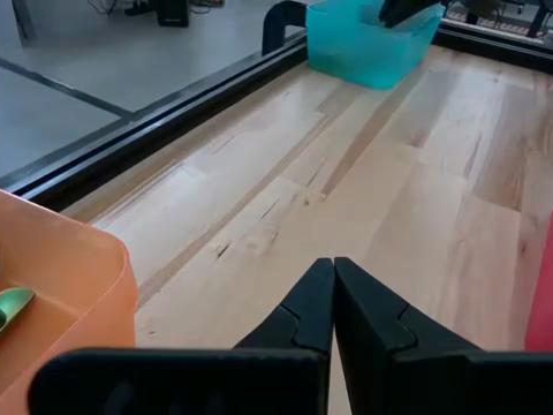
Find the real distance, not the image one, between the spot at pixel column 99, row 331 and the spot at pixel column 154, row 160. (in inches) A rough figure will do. It's about 7 in.
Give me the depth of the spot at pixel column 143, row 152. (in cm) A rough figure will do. 30 cm, roughly.
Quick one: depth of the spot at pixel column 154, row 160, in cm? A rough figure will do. Looks like 30 cm.
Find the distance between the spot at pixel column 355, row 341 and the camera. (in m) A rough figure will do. I'd estimate 0.08 m.
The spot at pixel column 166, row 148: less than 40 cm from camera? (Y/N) Y
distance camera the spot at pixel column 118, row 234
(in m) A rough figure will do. Around 0.24 m.
